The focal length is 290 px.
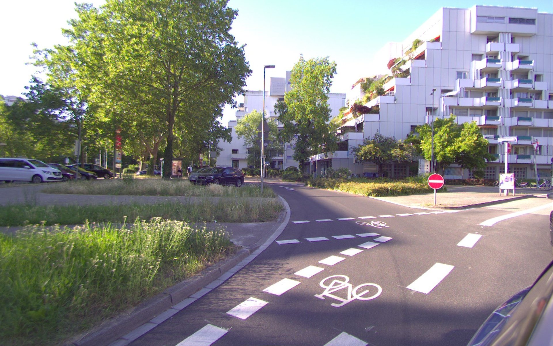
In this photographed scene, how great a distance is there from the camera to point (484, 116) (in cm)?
4303

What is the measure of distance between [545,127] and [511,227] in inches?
2090

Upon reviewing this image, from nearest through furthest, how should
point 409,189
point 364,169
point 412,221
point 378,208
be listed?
1. point 412,221
2. point 378,208
3. point 409,189
4. point 364,169

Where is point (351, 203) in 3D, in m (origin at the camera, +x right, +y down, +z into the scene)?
(3.32, 1.37, 12.09)

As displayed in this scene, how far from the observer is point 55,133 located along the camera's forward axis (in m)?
30.6

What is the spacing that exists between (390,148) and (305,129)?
36.5 ft

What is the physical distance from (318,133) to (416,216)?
107ft

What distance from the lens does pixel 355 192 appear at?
1736cm

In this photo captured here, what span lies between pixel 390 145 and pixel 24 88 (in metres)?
40.7

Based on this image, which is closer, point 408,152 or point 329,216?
point 329,216

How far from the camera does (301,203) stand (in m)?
12.2

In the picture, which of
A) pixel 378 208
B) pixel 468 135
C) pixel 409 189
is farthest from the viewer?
pixel 468 135

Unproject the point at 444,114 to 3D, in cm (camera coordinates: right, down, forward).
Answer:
(2590, -808, 4308)

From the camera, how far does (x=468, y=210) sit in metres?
10.0

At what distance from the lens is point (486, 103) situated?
43.2 metres

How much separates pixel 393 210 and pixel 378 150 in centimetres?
2835

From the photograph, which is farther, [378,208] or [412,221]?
[378,208]

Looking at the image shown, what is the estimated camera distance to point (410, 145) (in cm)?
3746

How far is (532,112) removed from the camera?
146 ft

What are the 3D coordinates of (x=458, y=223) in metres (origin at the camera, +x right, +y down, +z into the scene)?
(5.05, 1.40, 7.77)

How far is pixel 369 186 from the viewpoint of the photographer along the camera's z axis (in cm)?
1644

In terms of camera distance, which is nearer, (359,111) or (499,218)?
(499,218)

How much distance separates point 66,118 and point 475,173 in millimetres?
49111
